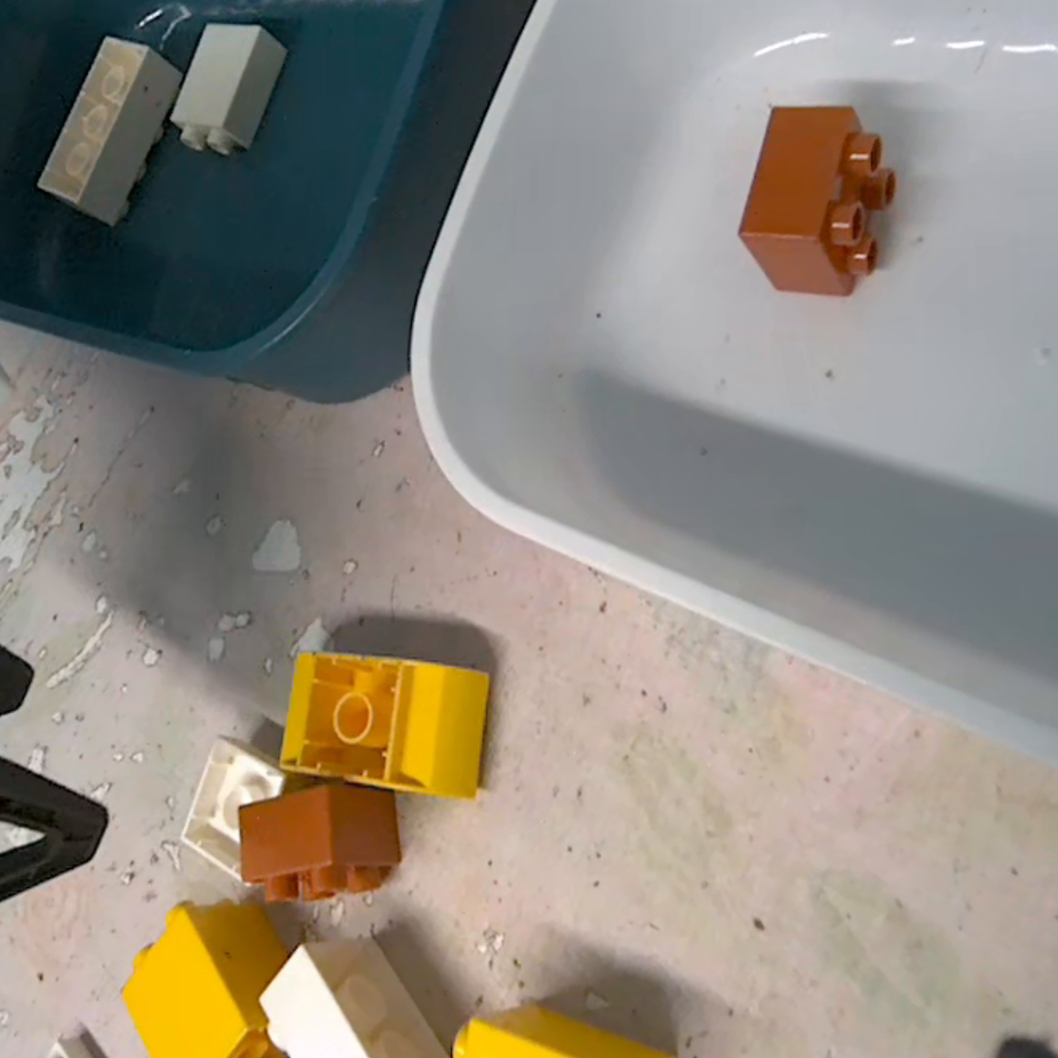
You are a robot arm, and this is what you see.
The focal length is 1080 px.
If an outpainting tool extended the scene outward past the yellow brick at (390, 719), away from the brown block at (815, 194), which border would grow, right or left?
Left
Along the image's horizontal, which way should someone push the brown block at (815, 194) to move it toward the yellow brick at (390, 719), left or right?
Left
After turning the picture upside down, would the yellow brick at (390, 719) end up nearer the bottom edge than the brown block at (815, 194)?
No
